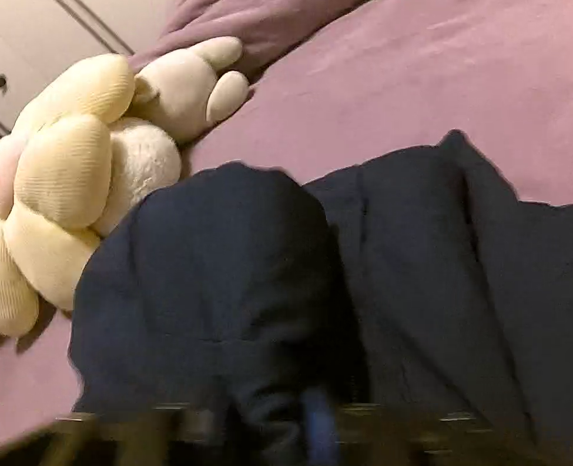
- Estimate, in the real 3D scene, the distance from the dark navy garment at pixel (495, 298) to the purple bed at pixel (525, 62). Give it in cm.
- Close to 26 cm.
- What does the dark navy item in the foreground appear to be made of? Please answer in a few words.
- Soft woven or knitted fabric
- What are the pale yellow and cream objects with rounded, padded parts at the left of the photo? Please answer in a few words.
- Stuffed toys
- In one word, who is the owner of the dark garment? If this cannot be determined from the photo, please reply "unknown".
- Unknown
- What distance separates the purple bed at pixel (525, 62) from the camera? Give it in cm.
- I'd estimate 32 cm.
